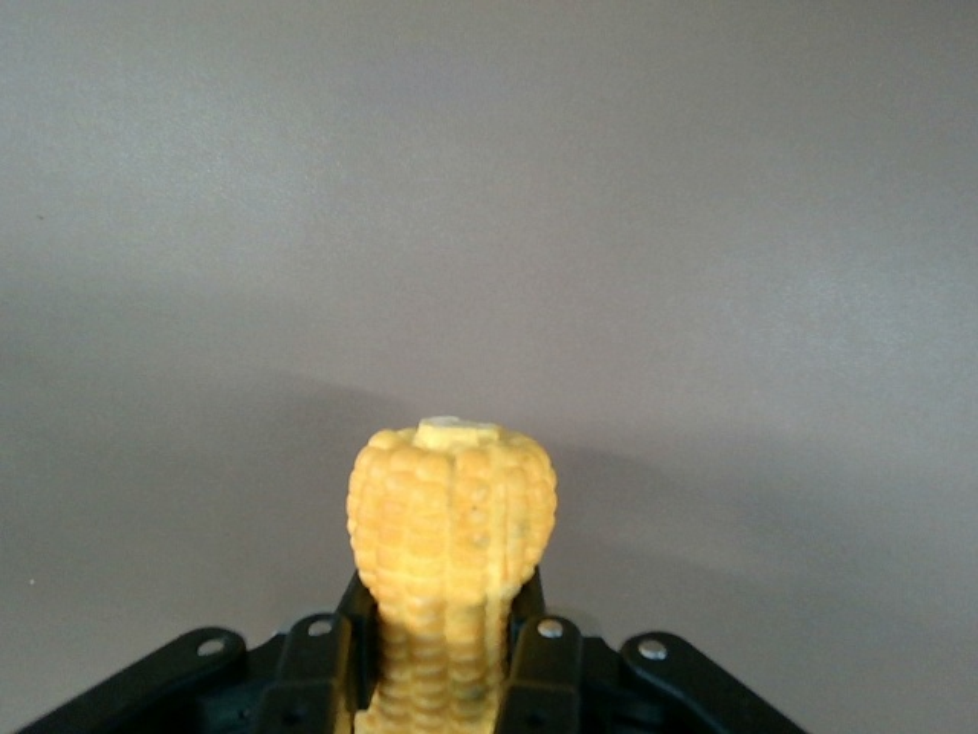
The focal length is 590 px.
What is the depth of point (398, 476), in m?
0.125
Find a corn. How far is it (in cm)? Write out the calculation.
Position in the image: (453, 497)
Edges: (359, 575), (531, 575)
Size in pixels = 531 - 359 = 172 px
Actual size ≈ 3.8 cm
Depth = focal length * actual size / size in pixels = 590 * 3.8 / 172 = 13.0 cm
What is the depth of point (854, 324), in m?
0.224
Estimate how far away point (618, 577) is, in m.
0.236
